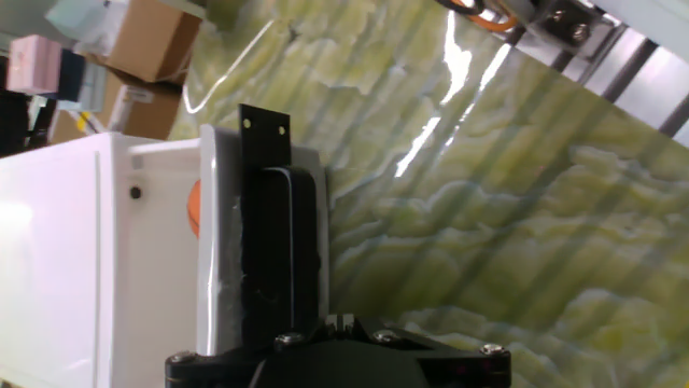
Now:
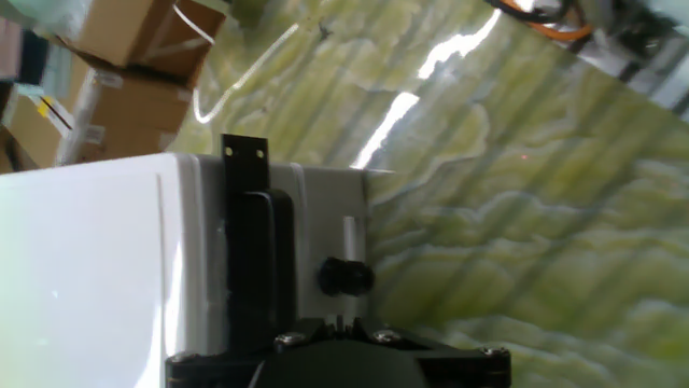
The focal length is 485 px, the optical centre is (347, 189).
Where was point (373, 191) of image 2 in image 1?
[334, 184]
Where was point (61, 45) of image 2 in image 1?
[97, 63]
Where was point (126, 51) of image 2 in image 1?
[156, 67]
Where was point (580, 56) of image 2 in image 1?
[518, 47]
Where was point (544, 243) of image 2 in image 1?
[488, 231]
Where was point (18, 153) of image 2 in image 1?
hidden
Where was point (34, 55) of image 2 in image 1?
[72, 71]
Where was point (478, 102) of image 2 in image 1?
[426, 95]
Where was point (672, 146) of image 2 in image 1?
[606, 130]
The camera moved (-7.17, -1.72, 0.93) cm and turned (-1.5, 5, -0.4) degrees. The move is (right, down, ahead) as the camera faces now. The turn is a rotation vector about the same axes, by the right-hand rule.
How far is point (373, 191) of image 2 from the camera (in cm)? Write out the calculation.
Same point in image 1: (334, 184)
Lens distortion: small
Without the rotation = (334, 184) rotated by (1.5, -5, 0.4) degrees = (291, 171)
Disparity in x = 291 - 373 = -82 px
Pixels from centre = 291 - 347 = -56 px
Depth = (focal length × move right - pixels from centre × move ahead) / disparity = (485 × (-7.17) - (-56) × 0.93) / (-82) = (-3477.45 - (-52.08)) / (-82) = -3425.37 / (-82) = 41.8 cm
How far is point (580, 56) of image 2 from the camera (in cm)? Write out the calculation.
Same point in image 1: (518, 47)
Lens distortion: small
Without the rotation = (518, 47) rotated by (1.5, -5, 0.4) degrees = (474, 38)
Disparity in x = 474 - 580 = -106 px
Pixels from centre = 474 - 347 = 127 px
Depth = (focal length × move right - pixels from centre × move ahead) / disparity = (485 × (-7.17) - 127 × 0.93) / (-106) = (-3477.45 - 118.11) / (-106) = -3595.56 / (-106) = 33.9 cm
